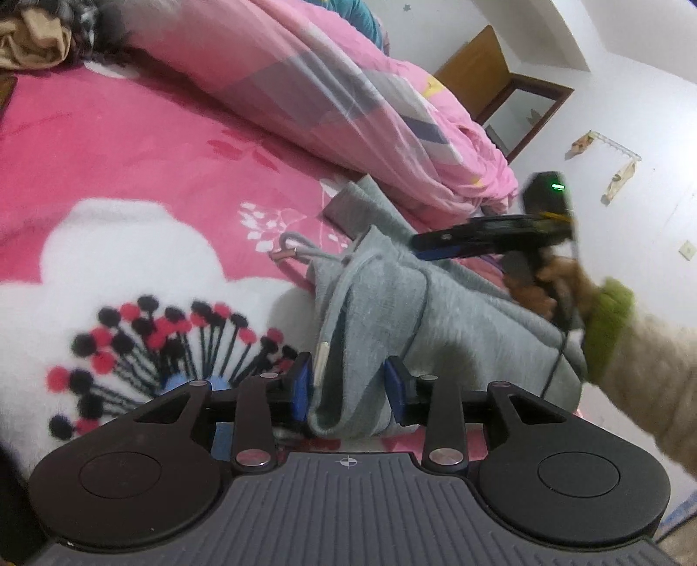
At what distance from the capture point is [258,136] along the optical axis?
449 millimetres

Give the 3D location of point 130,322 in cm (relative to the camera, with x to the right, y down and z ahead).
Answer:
(-10.0, 1.6, 12.1)

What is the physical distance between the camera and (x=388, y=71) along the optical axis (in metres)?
0.456

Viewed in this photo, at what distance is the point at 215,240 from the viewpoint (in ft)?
0.676

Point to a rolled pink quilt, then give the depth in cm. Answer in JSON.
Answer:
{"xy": [327, 87], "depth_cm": 42.4}

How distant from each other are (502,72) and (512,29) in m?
0.486

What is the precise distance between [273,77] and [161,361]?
1.382 ft

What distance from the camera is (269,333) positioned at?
0.185 metres

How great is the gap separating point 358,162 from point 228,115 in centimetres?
23.3

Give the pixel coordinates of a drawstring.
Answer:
(304, 248)

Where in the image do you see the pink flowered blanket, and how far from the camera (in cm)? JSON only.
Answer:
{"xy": [130, 152], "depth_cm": 19.9}

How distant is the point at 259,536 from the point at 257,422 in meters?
0.037

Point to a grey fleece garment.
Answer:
(392, 296)

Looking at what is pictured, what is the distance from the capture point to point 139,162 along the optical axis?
198 mm

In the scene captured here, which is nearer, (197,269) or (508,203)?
(197,269)

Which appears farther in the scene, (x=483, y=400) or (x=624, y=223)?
(x=624, y=223)

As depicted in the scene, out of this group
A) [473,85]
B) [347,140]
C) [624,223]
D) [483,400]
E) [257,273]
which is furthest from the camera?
[473,85]

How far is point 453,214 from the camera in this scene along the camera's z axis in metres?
0.788

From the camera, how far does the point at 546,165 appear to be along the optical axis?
6.484 feet

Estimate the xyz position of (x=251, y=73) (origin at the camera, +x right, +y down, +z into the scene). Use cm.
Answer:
(-14.1, -29.7, 36.7)

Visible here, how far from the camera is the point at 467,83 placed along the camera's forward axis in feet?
7.326
